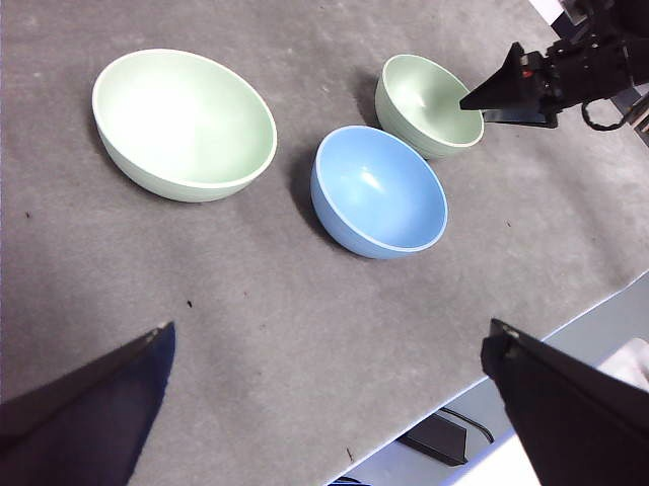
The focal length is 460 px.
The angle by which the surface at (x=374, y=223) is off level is 13 degrees.
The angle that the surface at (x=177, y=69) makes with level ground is 61 degrees.
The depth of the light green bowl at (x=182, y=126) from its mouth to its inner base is 0.053 metres.
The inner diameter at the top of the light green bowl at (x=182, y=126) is 0.129 metres.
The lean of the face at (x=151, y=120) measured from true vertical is 51 degrees.
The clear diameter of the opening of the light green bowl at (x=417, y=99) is 0.135 metres.
